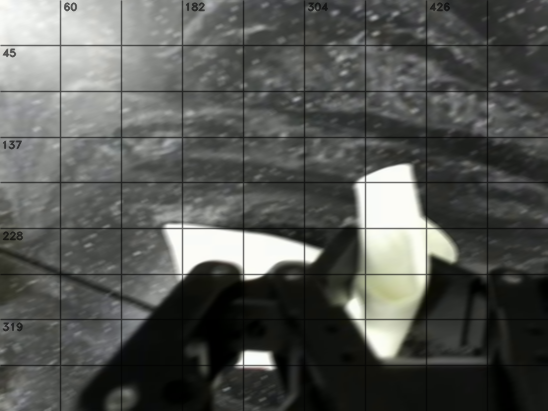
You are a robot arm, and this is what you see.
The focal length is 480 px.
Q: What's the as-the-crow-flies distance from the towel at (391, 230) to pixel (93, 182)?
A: 12.5 cm or so.
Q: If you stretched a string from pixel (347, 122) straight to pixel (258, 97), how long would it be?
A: 3.2 cm or so.
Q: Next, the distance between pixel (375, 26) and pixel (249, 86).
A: Looks like 4.6 cm.
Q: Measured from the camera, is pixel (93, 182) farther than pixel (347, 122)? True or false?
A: True.
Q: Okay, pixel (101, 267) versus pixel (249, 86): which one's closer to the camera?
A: Pixel (249, 86) is closest.
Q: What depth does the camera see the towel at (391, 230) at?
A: I'd estimate 15.0 cm.
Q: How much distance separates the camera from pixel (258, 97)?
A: 16.7 cm from the camera.
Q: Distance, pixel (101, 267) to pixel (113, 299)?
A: Roughly 1.8 cm in a straight line.
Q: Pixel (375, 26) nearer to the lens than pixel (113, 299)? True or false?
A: True.
